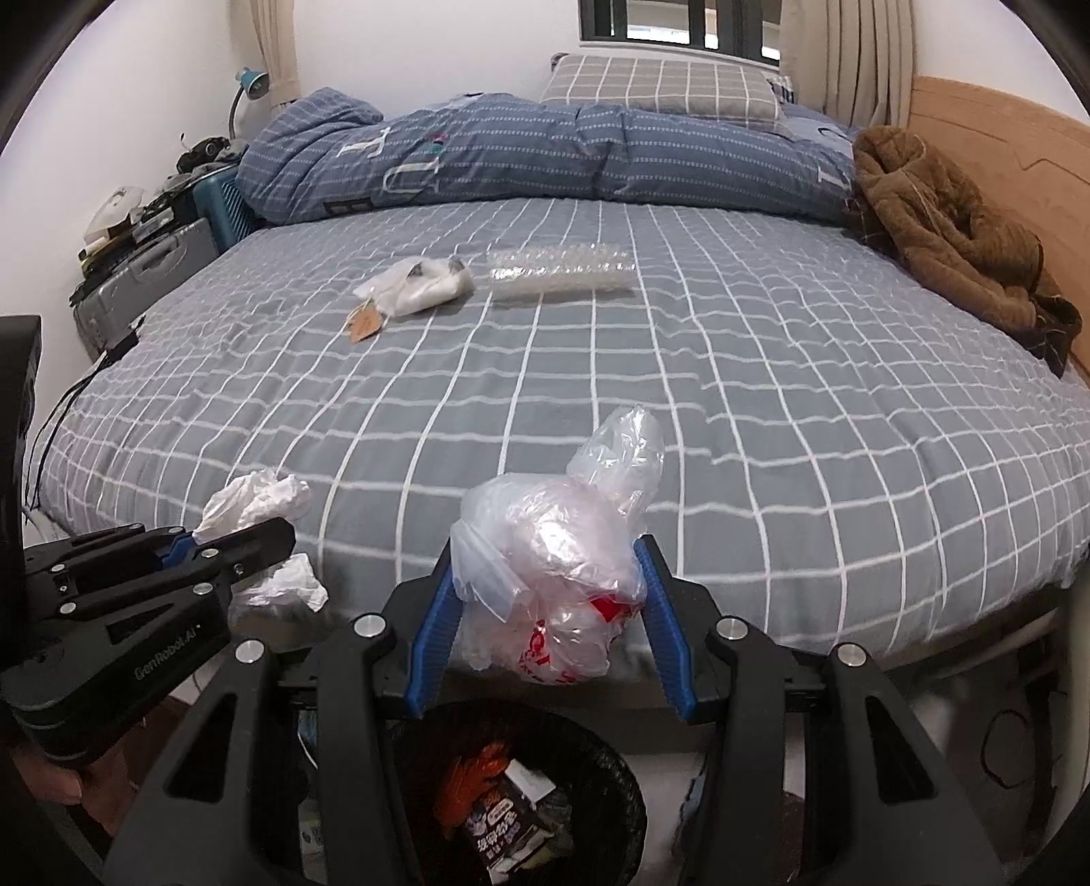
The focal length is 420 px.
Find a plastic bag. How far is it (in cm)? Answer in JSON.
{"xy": [550, 585], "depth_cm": 9.7}
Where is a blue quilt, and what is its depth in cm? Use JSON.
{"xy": [327, 158], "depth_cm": 78.3}
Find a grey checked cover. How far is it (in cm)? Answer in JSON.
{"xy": [876, 471], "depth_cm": 21.6}
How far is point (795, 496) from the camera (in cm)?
21.4
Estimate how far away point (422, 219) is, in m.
0.73
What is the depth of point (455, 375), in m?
0.30
